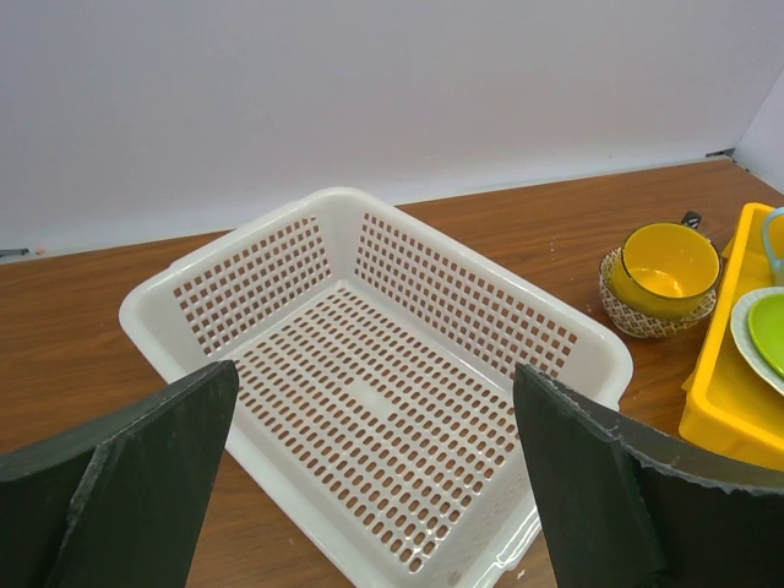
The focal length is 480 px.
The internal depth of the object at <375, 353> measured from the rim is 10.1 cm.
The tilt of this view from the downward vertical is 45 degrees.
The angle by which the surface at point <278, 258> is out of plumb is 16 degrees.
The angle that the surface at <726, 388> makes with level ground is 2 degrees.
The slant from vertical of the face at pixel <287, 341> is 89 degrees.
